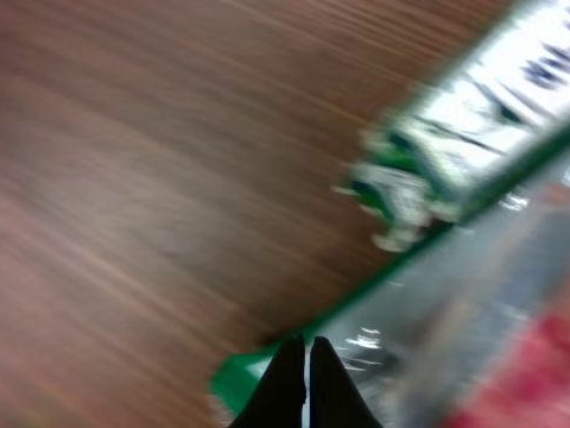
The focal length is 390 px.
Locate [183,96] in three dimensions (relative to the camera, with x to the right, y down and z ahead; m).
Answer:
(-0.033, -0.038, 0.127)

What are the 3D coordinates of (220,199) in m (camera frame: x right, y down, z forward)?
(-0.022, -0.005, 0.132)

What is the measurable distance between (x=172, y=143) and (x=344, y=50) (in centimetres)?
6.4

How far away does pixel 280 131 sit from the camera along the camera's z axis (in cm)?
12.0

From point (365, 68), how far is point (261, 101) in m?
0.03

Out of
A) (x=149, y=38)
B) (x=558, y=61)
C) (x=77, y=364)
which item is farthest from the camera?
(x=77, y=364)

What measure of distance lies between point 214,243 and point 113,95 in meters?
0.06

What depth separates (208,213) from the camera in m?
0.14

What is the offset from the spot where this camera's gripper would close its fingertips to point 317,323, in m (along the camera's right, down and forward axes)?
(0.006, 0.003, 0.037)

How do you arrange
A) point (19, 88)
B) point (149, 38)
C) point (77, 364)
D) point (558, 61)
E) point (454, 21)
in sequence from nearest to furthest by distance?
point (558, 61)
point (454, 21)
point (149, 38)
point (19, 88)
point (77, 364)

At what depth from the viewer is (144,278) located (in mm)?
151

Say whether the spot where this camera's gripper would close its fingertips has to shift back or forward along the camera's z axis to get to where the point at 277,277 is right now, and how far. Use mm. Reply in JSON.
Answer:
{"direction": "forward", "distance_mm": 38}

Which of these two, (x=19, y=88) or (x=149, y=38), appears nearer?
(x=149, y=38)

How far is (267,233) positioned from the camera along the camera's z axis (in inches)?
5.12

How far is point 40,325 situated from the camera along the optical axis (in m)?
0.18

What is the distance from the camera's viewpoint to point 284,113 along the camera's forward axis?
0.12 metres

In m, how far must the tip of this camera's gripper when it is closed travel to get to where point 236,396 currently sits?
0.04

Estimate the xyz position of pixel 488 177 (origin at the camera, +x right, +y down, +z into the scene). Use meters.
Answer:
(0.041, -0.007, 0.076)

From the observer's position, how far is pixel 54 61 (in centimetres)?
13.9

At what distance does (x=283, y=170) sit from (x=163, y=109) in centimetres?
4.6

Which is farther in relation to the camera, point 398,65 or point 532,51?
point 398,65

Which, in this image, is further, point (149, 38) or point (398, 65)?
point (149, 38)

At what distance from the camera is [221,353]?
0.15 m

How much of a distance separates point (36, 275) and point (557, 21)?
0.20 metres

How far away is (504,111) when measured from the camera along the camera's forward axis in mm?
72

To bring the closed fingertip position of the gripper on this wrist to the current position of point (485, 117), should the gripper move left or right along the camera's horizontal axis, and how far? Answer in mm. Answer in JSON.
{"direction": "right", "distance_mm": 34}

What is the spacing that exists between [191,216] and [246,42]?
6.1 centimetres
